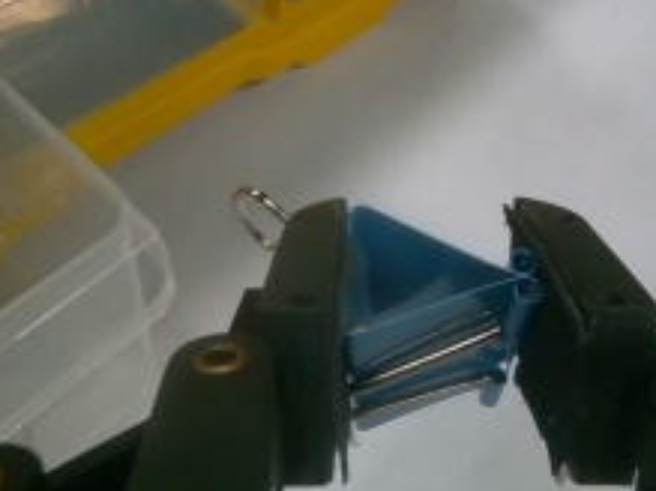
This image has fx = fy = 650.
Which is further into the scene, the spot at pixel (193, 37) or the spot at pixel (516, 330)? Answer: the spot at pixel (193, 37)
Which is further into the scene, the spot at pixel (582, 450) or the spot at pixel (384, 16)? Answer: the spot at pixel (384, 16)
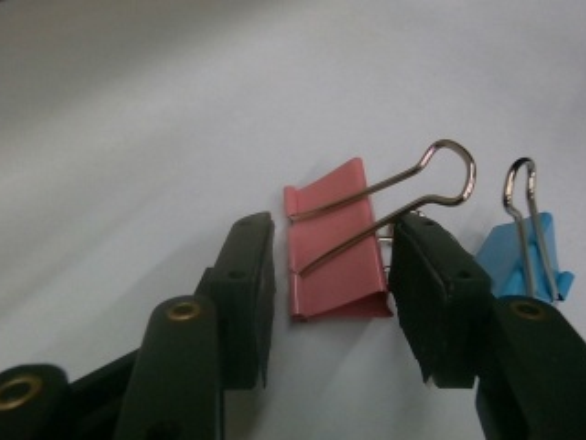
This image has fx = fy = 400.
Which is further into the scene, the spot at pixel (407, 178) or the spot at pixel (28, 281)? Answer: the spot at pixel (407, 178)
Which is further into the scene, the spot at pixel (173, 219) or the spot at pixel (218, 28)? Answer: the spot at pixel (218, 28)
